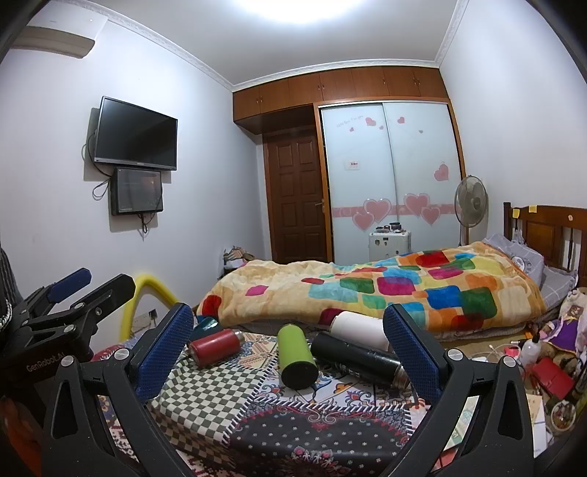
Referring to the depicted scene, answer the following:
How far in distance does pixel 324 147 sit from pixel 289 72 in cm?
105.3

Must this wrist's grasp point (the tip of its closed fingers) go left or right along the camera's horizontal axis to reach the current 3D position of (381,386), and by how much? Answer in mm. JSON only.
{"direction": "right", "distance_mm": 163}

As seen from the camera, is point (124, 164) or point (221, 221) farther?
point (221, 221)

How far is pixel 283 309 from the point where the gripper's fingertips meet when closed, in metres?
0.643

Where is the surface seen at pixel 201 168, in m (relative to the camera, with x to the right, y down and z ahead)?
(-0.797, -0.692, 1.919)

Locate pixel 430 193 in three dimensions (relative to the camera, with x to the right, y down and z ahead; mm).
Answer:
(1435, -494, 1905)

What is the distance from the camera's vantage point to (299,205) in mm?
2992

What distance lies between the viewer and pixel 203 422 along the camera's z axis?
25.3 cm

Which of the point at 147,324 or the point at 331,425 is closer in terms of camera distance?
the point at 331,425

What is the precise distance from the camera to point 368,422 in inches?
9.43

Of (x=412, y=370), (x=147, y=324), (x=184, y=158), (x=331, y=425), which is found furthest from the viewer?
(x=184, y=158)

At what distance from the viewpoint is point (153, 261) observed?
54.82 inches

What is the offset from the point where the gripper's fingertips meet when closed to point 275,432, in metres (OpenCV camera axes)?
(-0.018, 0.233, 0.112)

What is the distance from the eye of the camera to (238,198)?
2.563 m

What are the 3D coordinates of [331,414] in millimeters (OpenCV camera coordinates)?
(68, 261, 268)

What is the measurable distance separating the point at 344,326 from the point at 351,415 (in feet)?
0.650

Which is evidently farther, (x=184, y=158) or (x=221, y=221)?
(x=221, y=221)

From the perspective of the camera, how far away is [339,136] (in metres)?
2.142

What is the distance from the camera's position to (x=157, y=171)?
1.343 meters

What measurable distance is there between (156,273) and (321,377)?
1.432 m

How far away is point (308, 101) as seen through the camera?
212.6 centimetres

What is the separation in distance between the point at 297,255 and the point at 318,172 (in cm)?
115.0

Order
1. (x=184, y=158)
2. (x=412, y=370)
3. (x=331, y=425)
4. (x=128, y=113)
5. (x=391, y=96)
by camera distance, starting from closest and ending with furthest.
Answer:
(x=412, y=370)
(x=331, y=425)
(x=128, y=113)
(x=184, y=158)
(x=391, y=96)

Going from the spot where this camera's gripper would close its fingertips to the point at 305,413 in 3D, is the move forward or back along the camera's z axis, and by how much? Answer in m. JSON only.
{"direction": "forward", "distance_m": 0.148}

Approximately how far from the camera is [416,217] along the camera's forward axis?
1.992 m

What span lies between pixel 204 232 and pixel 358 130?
6.017ft

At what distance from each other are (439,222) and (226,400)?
2.331 meters
